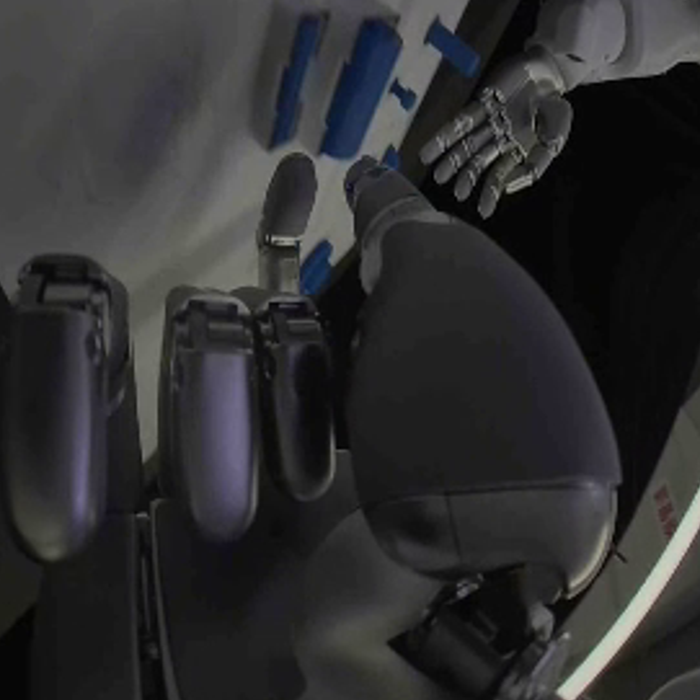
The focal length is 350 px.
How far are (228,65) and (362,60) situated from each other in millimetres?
61

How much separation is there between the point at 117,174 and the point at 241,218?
0.309ft

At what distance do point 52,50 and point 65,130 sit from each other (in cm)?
2.0

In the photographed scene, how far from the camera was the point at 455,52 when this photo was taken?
20.5 centimetres

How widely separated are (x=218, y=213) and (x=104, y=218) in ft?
0.224

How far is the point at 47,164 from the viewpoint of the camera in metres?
0.066

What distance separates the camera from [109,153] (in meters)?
0.084

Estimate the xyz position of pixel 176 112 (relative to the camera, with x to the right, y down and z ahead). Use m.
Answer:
(-0.059, -0.062, 0.096)

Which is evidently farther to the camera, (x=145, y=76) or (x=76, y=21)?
(x=145, y=76)

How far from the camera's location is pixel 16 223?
0.068 meters

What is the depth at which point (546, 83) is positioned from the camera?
0.334m

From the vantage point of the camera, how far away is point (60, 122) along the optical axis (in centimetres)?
6.2

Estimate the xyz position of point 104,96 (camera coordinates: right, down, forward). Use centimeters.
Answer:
(-6.8, -5.2, 6.9)

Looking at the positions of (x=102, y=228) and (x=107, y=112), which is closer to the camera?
(x=107, y=112)

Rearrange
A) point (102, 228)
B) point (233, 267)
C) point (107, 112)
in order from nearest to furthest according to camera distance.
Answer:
point (107, 112)
point (102, 228)
point (233, 267)

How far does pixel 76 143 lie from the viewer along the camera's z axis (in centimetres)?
7.1

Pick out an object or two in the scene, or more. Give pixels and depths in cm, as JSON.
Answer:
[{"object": "block", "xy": [357, 81], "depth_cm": 13.6}]

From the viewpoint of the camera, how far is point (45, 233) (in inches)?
3.12
